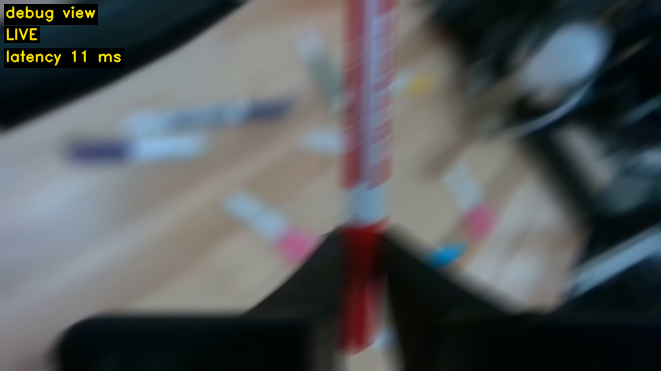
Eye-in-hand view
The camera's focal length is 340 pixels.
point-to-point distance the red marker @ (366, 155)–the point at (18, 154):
24.3 centimetres
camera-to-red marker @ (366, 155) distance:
9.0 centimetres
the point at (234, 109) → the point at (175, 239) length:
12.1 centimetres
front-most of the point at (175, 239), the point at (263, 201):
the point at (175, 239)
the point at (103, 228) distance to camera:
22.1 centimetres
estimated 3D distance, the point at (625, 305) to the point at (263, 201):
59.5 centimetres
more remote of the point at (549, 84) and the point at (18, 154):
the point at (549, 84)
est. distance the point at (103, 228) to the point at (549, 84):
45.6 centimetres
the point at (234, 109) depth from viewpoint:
29.2 centimetres
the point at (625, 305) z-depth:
52.0 centimetres
